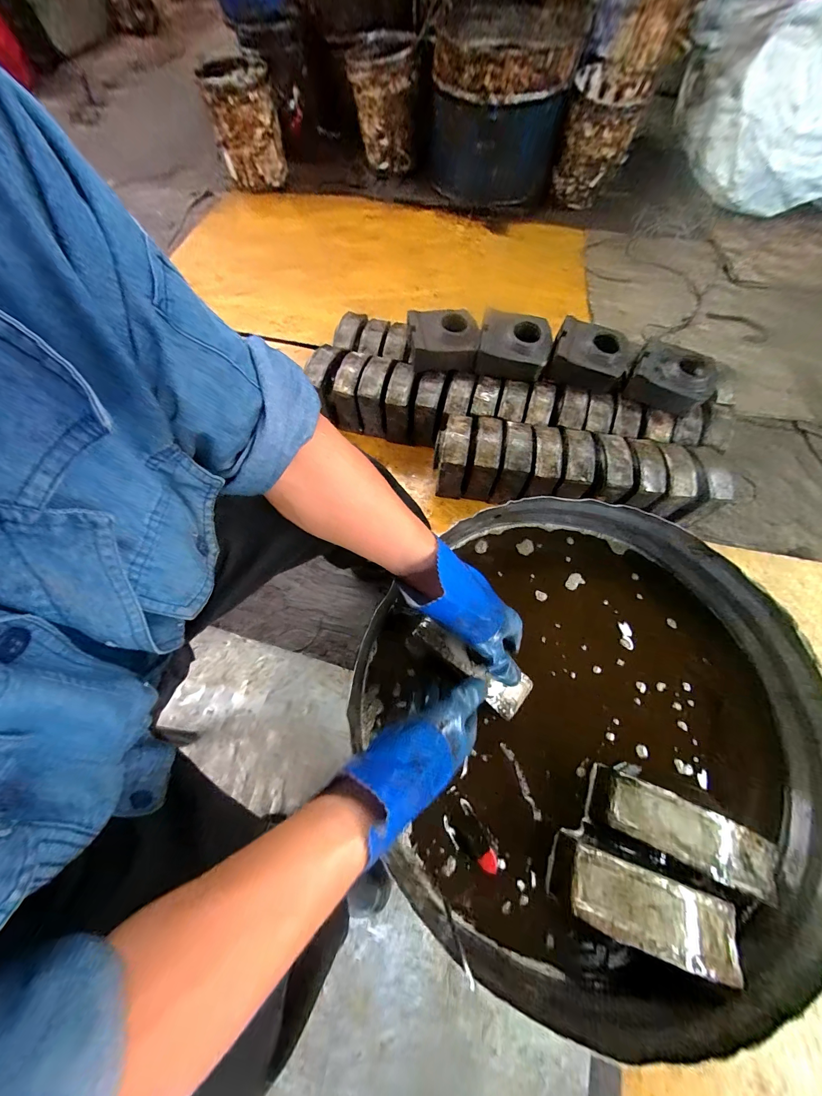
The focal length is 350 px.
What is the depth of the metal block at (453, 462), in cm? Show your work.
Edge pixels: (457, 415), (444, 498)
Actual size ≈ 22.8 cm
Size in the image = √((457 − 444)² + (498 − 415)²) = 84 px
Distance from the camera = focal length × actual size / size in the image = 350 × 22.8 / 84 = 95.0 cm
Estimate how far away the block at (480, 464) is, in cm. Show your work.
Edge pixels: (493, 418), (476, 500)
Actual size ≈ 22.4 cm
Size in the image = √((493 − 476)² + (500 − 418)²) = 84 px
Distance from the camera = focal length × actual size / size in the image = 350 × 22.4 / 84 = 93.3 cm
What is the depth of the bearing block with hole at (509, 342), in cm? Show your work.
Edge pixels: (479, 341), (550, 353)
Actual size ≈ 19.1 cm
Size in the image = √((550 − 479)² + (353 − 341)²) = 72 px
Distance from the camera = focal length × actual size / size in the image = 350 × 19.1 / 72 = 92.8 cm
